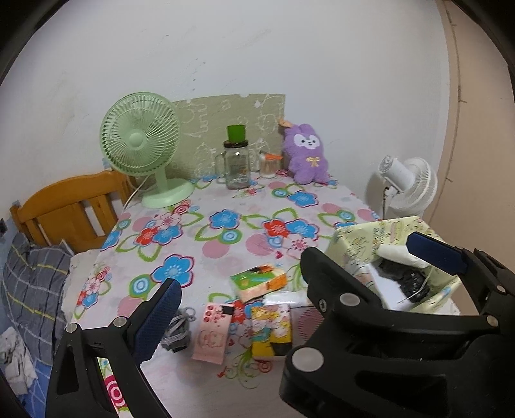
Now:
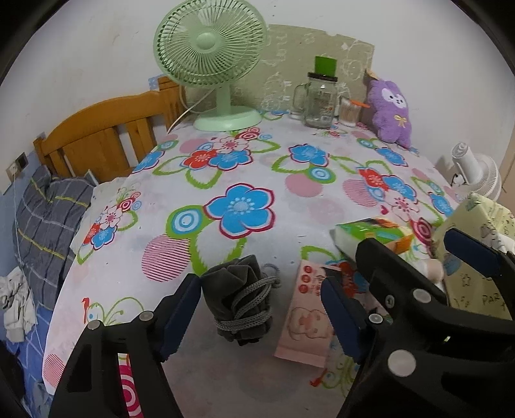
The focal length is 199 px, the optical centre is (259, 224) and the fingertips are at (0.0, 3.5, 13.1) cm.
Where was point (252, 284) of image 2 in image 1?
[174, 318]
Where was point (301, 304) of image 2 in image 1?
[205, 328]
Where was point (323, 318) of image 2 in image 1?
[218, 335]
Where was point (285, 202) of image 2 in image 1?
[200, 265]
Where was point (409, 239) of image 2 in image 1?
[282, 277]
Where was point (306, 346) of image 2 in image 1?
[209, 352]
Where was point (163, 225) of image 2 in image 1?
[127, 289]
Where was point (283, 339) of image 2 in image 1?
[196, 348]
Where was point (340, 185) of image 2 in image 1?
[244, 242]
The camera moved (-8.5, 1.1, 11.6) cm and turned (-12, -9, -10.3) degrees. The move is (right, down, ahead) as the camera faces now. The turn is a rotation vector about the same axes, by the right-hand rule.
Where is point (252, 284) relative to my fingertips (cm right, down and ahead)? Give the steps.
Match in image 1: (174, 318)
Lens distortion: too large to triangulate
Depth ≈ 12.1 cm
Right of the camera ≈ -0.4 cm
Down from the camera ≈ 3.8 cm
From the fingertips = (right, down, depth) - fingertips = (-0.4, 3.8, 12.1) - (0.0, 3.5, 13.1) = (-0.4, 0.3, -1.0) cm
Between the fingers? yes
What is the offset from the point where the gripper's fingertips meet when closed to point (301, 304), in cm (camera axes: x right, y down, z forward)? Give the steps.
Match in image 1: (205, 328)
Lens distortion: too large to triangulate
Depth ≈ 14.5 cm
Right of the camera ≈ 3.3 cm
Down from the camera ≈ 6.3 cm
From the fingertips = (right, down, depth) - fingertips = (3.3, 6.3, 14.5) - (0.0, 3.5, 13.1) = (3.3, 2.8, 1.4) cm
Between the fingers? no
